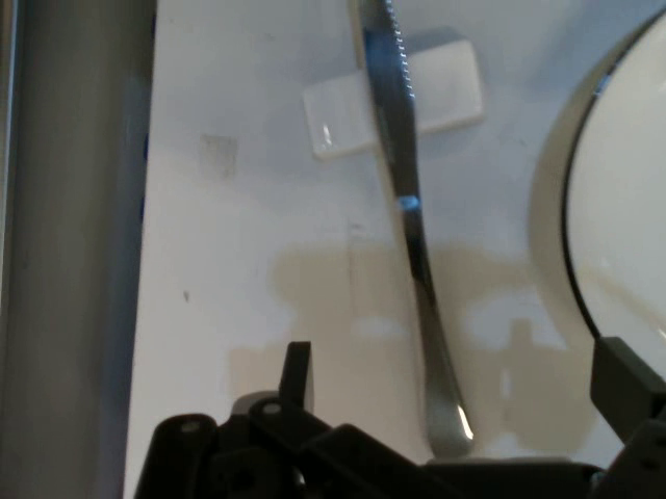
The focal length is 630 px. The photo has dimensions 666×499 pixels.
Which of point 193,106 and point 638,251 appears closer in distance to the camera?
point 638,251

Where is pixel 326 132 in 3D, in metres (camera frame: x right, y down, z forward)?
(-0.003, -0.051, 0.273)

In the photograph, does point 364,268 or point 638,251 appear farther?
point 364,268

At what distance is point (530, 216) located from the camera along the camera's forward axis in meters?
0.267

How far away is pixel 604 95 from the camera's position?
22.8 cm

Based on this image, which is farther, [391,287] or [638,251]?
[391,287]

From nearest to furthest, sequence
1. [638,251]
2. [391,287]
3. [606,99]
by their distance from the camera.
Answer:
[606,99]
[638,251]
[391,287]

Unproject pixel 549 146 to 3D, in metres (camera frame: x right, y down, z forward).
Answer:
(0.090, -0.043, 0.263)

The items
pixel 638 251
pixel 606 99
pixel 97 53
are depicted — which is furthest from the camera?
pixel 97 53

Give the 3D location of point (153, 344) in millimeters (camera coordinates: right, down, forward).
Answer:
(-90, 48, 317)

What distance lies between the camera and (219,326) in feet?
1.006

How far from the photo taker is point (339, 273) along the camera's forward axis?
28.9cm

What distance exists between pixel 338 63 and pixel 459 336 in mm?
133

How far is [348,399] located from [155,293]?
109 millimetres

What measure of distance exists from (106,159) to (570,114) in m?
0.429

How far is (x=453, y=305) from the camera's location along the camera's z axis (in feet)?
0.907

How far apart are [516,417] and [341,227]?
0.369 feet

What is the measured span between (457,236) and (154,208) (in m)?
0.148

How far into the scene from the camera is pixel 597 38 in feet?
0.842

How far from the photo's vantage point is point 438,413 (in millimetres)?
279

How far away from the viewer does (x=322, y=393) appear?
294 mm

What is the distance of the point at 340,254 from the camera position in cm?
28.8
